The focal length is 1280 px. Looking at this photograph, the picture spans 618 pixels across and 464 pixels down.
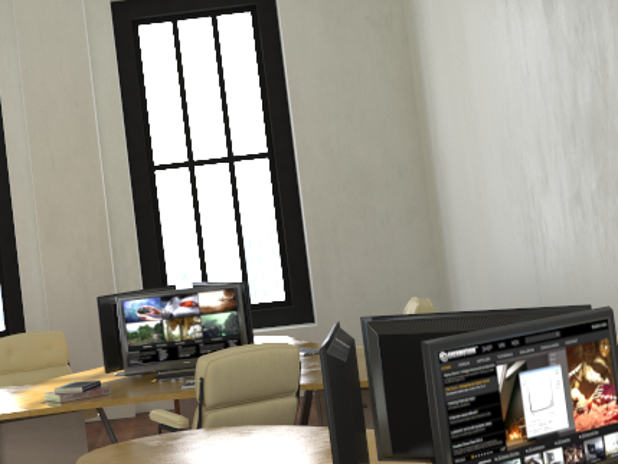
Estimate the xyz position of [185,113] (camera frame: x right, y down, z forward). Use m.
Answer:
(-1.21, -1.16, 12.44)

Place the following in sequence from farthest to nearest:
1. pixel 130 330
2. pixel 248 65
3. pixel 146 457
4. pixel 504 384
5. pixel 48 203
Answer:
pixel 248 65
pixel 48 203
pixel 130 330
pixel 146 457
pixel 504 384

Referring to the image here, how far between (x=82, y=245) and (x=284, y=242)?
6.55ft

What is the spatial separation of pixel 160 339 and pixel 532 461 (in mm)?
4583

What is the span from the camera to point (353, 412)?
12.8 feet

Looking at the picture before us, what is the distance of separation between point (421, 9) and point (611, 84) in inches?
183

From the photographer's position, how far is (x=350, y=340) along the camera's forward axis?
4370mm

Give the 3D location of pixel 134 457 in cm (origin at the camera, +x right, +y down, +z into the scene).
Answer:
(-74, 95, 539)

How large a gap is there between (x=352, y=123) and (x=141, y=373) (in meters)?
4.80

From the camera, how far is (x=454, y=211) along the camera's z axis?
11.3 m

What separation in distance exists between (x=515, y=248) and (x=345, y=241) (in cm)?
302

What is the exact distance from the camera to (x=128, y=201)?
1208 centimetres

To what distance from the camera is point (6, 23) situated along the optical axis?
1195 centimetres

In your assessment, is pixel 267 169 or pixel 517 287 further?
pixel 267 169

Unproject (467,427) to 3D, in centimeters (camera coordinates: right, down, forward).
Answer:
(42, 54, 370)

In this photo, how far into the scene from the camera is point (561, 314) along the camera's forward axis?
431 cm

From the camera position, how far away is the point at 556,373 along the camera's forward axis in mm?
3955

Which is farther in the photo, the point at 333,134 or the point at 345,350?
the point at 333,134

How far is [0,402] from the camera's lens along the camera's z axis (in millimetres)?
7700

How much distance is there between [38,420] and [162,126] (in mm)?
12398

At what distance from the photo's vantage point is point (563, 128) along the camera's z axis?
26.2 feet

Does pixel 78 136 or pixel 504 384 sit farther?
pixel 78 136

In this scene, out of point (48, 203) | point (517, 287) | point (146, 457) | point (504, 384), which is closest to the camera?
point (504, 384)
